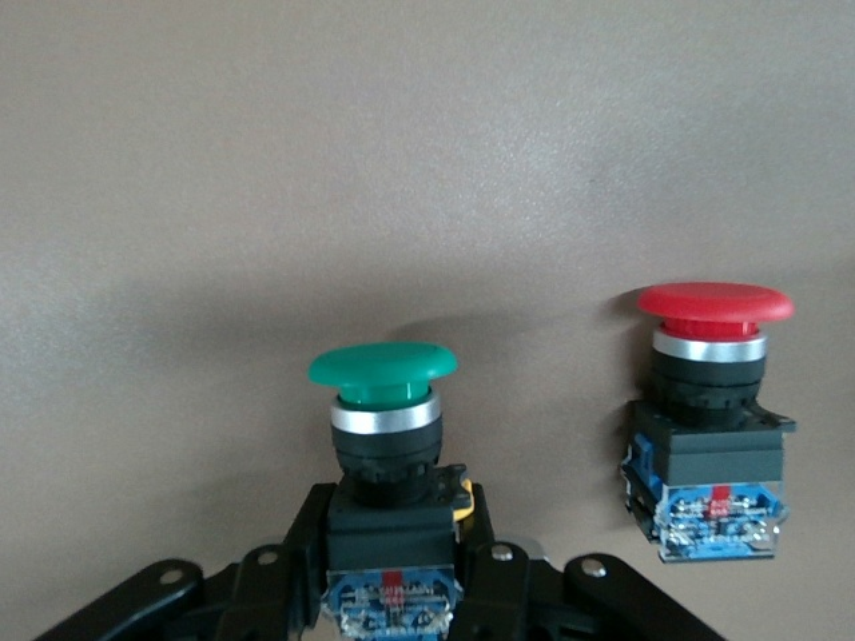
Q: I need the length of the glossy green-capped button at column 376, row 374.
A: about 3.4 cm
